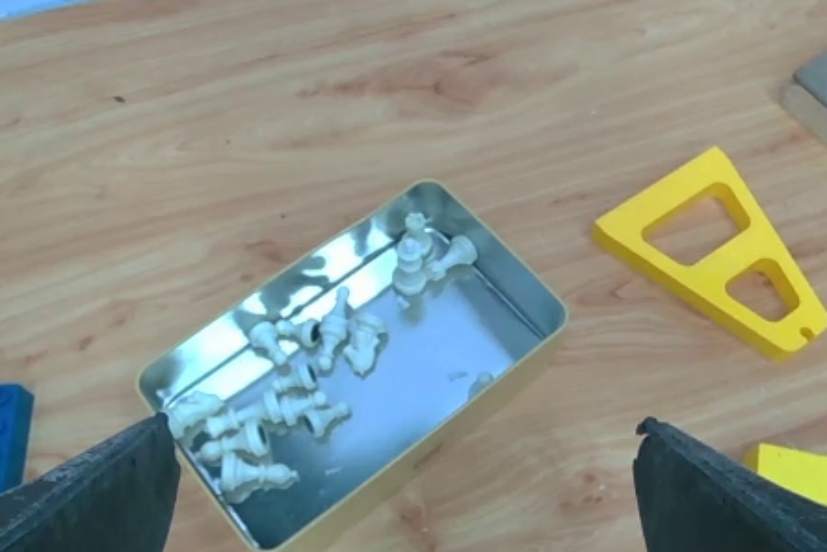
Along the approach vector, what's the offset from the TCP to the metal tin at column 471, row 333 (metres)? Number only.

0.20

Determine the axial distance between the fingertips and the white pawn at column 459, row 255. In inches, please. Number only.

9

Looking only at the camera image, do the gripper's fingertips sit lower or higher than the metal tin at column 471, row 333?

lower

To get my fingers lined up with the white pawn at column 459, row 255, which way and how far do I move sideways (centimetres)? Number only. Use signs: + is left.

-3

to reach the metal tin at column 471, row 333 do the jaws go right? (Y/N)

Y

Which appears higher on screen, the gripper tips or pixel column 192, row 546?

the gripper tips

